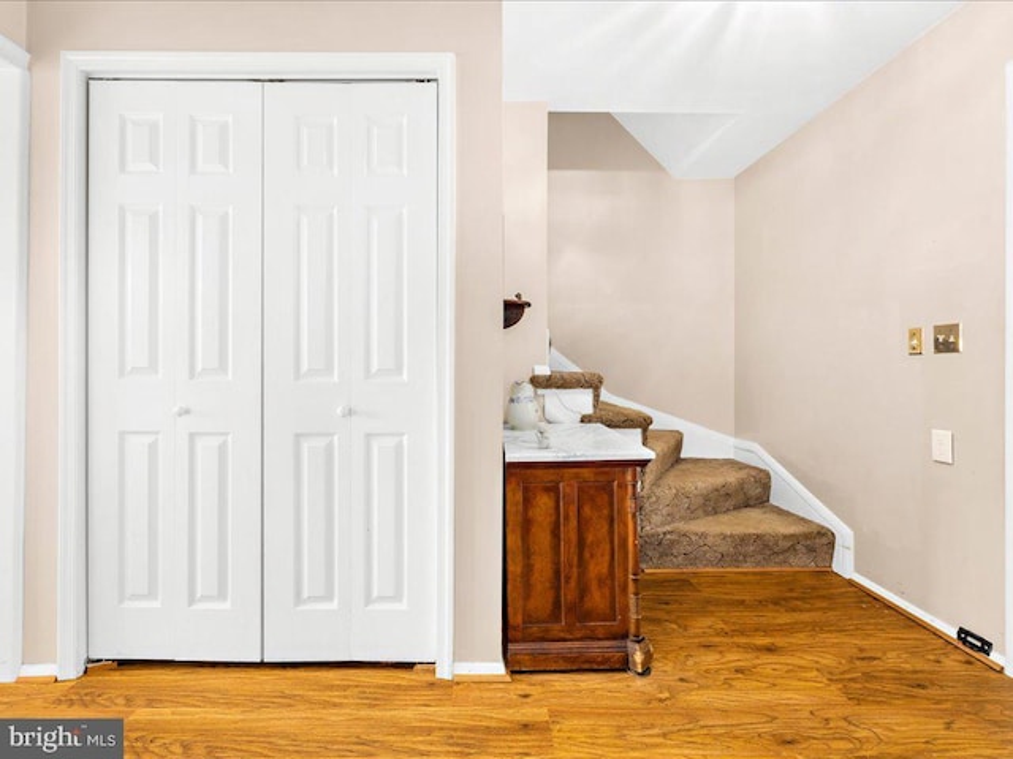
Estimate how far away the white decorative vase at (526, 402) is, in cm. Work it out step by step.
Edge pixels: (524, 380), (524, 430)
Real span ≈ 21.6 cm
Apparent span = 430 - 380 = 50 px
Focal length ≈ 590 px
Depth = focal length * real span / apparent span = 590 * 21.6 / 50 = 254.9 cm
